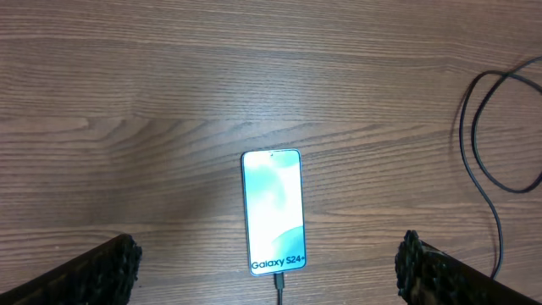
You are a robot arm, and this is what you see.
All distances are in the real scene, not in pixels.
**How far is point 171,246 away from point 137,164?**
4.2 in

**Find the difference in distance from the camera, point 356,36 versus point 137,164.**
2.2 in

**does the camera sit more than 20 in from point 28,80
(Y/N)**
N

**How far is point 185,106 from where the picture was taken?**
13.0 in

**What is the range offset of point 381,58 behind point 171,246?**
2.1 in

